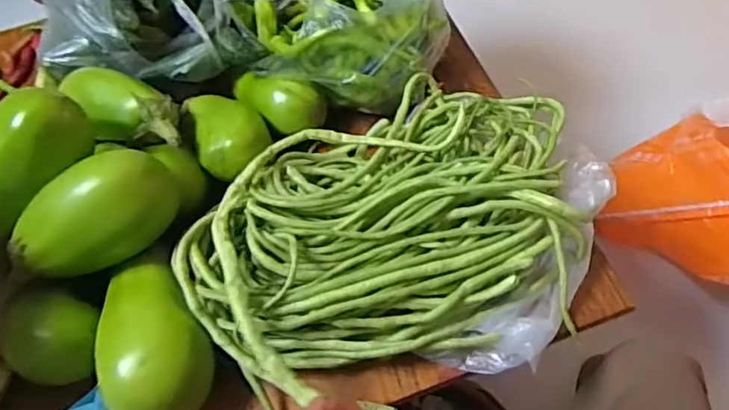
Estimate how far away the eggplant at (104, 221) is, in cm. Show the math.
Edges: (10, 258), (173, 176)
Actual size ≈ 16.7 cm
Size in the image = √((173 − 10)² + (258 − 176)²) = 182 px
Focal length ≈ 580 px
Distance = focal length × actual size ÷ size in the image = 580 × 16.7 ÷ 182 = 53.2 cm
